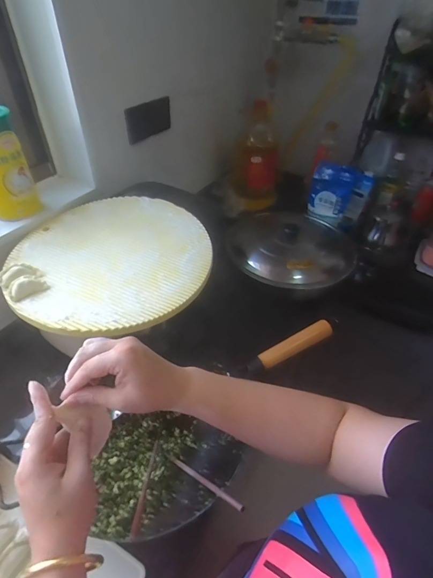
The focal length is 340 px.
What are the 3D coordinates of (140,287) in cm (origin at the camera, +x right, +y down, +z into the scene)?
(-14.1, -0.3, 63.0)

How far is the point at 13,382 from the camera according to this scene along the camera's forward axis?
79.6cm

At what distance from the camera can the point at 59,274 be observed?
0.644 meters

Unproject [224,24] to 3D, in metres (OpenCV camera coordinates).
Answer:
(0.027, -0.904, 1.169)

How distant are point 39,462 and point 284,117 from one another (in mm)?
1200

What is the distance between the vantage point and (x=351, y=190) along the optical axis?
3.418ft

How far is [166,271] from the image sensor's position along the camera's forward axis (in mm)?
660

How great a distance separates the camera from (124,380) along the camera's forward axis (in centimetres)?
31.6

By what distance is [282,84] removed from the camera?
3.603 feet

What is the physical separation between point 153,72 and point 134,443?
55.89 inches

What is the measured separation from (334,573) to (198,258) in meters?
0.530

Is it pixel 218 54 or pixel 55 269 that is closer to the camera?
pixel 55 269

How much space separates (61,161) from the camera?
0.860 metres

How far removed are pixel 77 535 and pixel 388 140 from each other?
131.7 centimetres

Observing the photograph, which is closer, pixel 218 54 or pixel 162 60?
pixel 218 54

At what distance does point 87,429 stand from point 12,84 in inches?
30.57

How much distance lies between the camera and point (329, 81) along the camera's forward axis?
3.384 ft

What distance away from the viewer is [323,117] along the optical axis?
1.066 metres

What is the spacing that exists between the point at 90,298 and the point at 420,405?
100.5 centimetres

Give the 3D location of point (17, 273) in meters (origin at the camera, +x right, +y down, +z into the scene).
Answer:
(-0.358, -0.027, 0.613)

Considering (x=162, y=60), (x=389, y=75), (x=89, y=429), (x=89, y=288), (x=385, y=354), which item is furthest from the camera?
(x=162, y=60)

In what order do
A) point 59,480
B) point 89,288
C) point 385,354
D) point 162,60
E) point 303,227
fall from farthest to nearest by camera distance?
point 162,60
point 385,354
point 303,227
point 89,288
point 59,480

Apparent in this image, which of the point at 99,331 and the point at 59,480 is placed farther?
the point at 99,331
